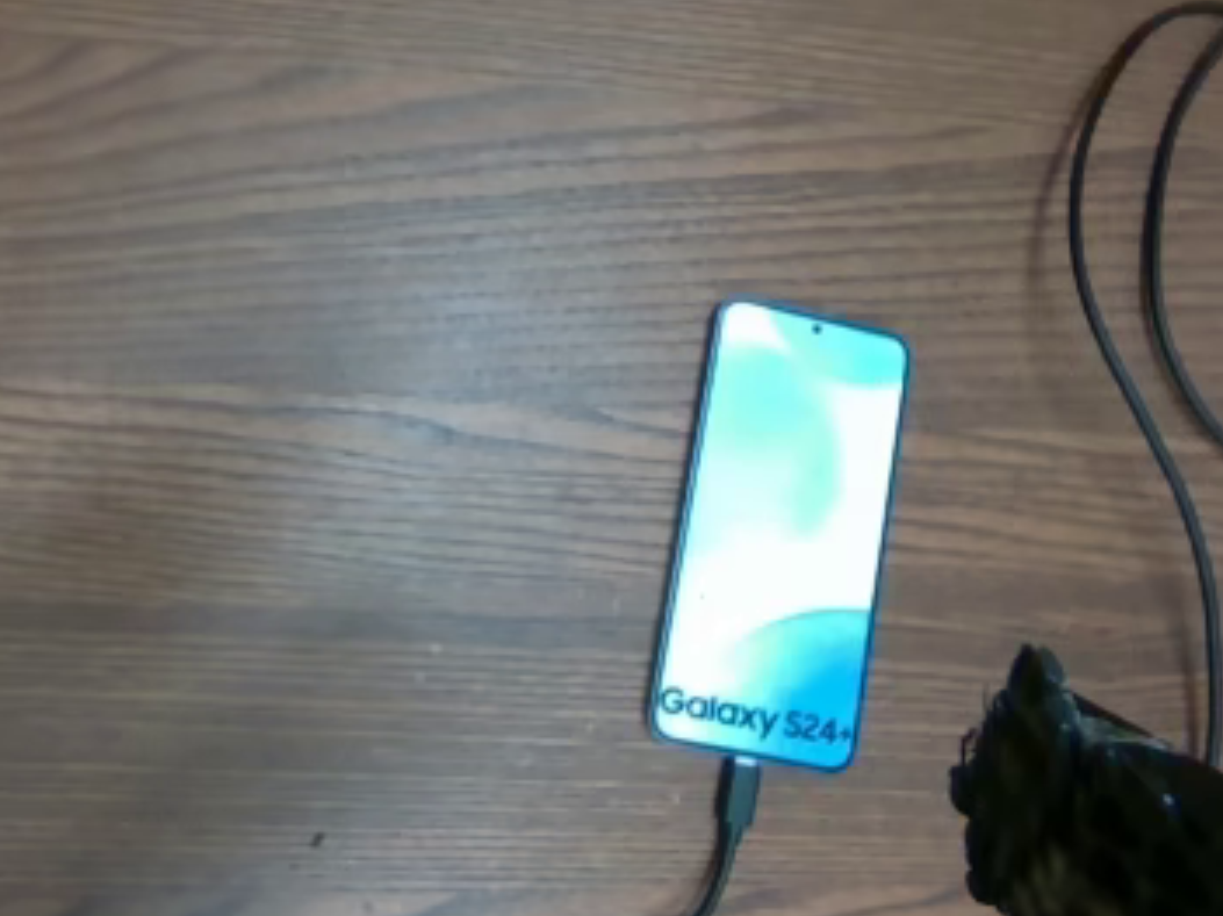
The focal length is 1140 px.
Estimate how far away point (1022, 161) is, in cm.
44.7
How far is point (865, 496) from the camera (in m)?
0.408
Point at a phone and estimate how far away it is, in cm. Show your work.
Position in the image: (799, 409)
Opposite edges: (748, 754), (817, 313)
Size in pixels = sqrt((817 - 748)^2 + (754 - 313)^2) = 446 px
True size ≈ 15.7 cm
Depth = focal length * true size / size in pixels = 1140 * 15.7 / 446 = 40.1 cm
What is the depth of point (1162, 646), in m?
0.426
